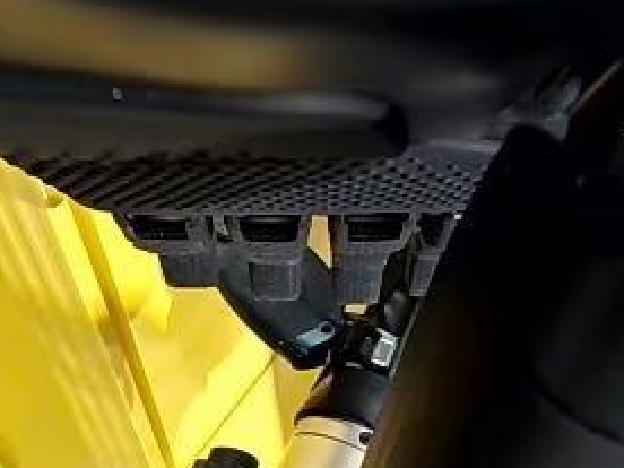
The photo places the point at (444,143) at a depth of 2.8 inches.
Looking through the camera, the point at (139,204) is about 3.6 inches away.
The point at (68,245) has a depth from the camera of 10.2 inches.
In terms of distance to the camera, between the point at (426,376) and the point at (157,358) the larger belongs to the point at (157,358).
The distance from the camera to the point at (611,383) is 2.4 inches.
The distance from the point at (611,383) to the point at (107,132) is 2.0 inches.
